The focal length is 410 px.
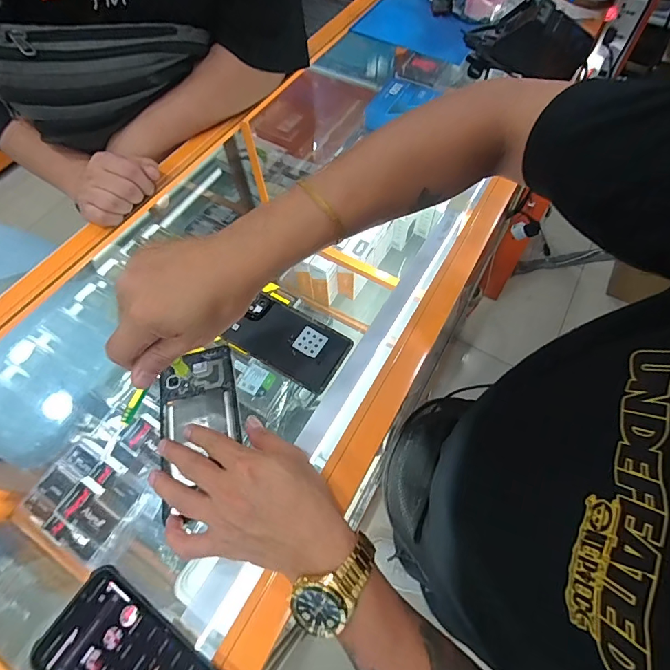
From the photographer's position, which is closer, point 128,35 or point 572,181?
point 572,181

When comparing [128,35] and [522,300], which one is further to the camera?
[522,300]

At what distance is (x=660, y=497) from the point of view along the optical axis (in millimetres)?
224

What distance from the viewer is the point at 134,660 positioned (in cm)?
32.7

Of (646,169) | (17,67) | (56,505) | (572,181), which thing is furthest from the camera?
(56,505)

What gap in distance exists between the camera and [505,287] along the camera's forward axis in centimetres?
169.8

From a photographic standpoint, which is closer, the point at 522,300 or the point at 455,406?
the point at 455,406

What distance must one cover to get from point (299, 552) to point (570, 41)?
2.416ft

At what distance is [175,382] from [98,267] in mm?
526

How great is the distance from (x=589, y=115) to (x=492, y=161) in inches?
2.99

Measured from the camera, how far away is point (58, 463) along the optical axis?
2.050ft

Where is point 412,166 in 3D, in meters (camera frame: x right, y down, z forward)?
(0.060, -0.131, 0.297)

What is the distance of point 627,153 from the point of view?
23.7 centimetres

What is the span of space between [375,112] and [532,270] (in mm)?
1162

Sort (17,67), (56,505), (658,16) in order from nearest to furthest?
1. (17,67)
2. (56,505)
3. (658,16)

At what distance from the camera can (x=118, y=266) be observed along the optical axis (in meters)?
0.810

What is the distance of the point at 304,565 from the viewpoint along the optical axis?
0.313m

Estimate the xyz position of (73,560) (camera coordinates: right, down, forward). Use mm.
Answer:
(-342, 292, 589)

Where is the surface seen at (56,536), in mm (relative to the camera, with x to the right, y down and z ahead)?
(-374, 265, 599)

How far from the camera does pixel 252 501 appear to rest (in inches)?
12.93

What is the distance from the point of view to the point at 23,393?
2.267 ft

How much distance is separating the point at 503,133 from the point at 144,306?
0.285 m

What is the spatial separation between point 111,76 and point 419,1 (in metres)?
0.631
